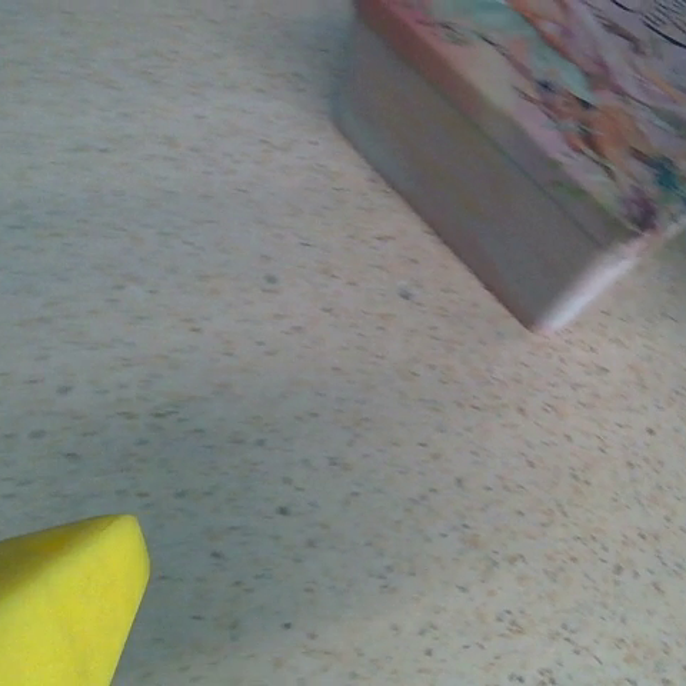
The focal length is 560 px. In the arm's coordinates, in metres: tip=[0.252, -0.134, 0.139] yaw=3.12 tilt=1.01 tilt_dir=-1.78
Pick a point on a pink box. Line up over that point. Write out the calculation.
Pink box: pixel (558, 135)
Spot straight below the gripper: (322, 603)
Gap right in the picture ≈ 0.068 m
Gap up in the picture ≈ 0.164 m
Picture right, in the arm's axes = (cos(yaw), sin(yaw)) = (cos(3.12), sin(3.12)) = (-1.000, 0.022)
Picture up, in the arm's axes = (-sin(yaw), cos(yaw)) = (-0.022, -1.000)
Move = gap right × picture right + gap up × picture up = 0.068 × (-1.000, 0.022) + 0.164 × (-0.022, -1.000) = (-0.072, -0.163) m
Target = tip + move = (0.252, -0.134) + (-0.072, -0.163) = (0.180, -0.297) m
Distance to move = √((-0.072)² + (-0.163)²) = 0.178 m
Already lined up (within 0.02 m)? 0.178 ≥ 0.02, so no
